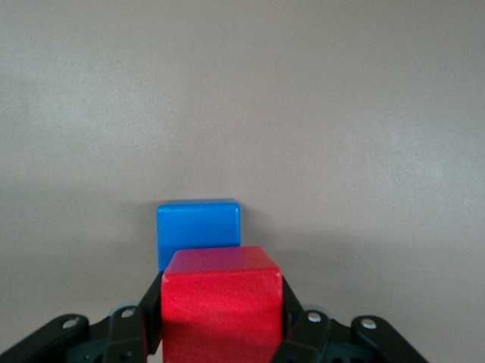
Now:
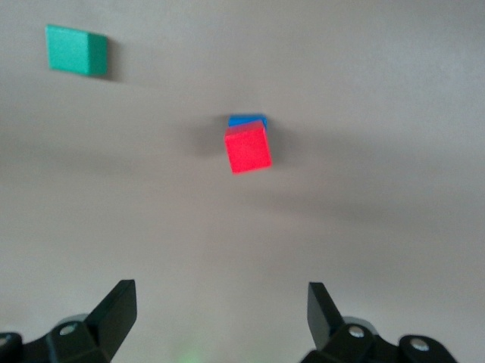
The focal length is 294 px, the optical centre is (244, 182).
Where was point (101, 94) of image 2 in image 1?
out of view
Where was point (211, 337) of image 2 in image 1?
out of view
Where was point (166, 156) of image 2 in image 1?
[33, 287]
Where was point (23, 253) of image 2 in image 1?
out of view
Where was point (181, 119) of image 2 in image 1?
[71, 209]
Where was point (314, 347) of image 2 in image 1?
on the gripper
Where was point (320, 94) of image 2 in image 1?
[335, 165]
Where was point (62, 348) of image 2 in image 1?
on the gripper
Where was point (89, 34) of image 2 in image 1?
out of view
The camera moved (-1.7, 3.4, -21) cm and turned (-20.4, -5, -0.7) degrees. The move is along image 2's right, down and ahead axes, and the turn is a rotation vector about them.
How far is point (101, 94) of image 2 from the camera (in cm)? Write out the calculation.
In image 1: out of view, so can't triangulate
Depth ~ 41.5 cm
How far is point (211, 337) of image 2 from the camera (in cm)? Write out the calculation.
In image 1: out of view, so can't triangulate
Depth ~ 59.1 cm
